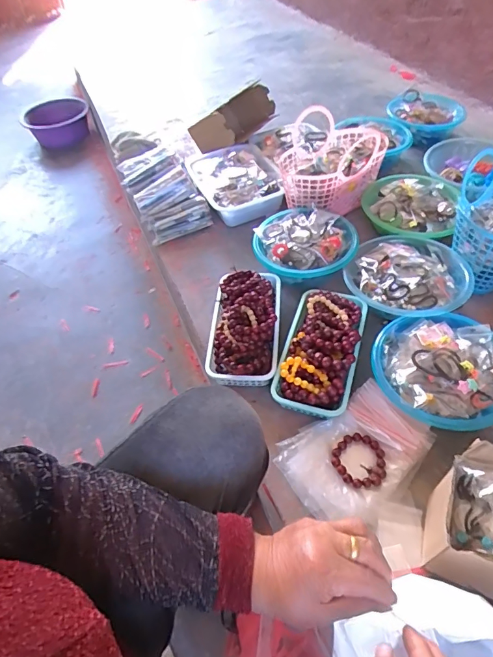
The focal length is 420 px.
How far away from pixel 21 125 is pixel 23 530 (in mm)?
2290

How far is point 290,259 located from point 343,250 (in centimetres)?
11.5

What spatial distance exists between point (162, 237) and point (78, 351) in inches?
14.58

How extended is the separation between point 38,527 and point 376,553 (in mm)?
272

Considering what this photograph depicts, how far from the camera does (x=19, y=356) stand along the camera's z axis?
1.117m

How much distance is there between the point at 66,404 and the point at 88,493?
28.22 inches

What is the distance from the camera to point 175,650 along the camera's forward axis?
699 mm

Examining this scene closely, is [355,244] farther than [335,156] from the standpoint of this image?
No

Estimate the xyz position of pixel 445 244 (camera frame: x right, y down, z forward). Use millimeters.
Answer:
(436, -184, 912)

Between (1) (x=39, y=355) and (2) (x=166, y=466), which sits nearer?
(2) (x=166, y=466)

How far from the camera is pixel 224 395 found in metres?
0.462

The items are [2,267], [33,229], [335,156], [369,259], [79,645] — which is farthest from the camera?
[33,229]

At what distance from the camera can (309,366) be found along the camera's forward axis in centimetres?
70.2

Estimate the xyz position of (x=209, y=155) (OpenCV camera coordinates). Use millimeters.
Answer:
(-104, -490, 1185)

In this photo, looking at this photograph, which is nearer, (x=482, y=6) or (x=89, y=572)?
(x=89, y=572)

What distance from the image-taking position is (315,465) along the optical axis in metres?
0.660

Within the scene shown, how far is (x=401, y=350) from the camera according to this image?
0.729 meters

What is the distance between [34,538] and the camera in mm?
323

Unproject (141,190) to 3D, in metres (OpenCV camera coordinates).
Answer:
(-0.286, -0.376, 1.134)

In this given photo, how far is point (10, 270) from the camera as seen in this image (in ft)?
4.585

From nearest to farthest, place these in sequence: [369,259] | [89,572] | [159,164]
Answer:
[89,572] < [369,259] < [159,164]

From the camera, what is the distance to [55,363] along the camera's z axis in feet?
3.486

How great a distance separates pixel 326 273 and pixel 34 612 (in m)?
0.748
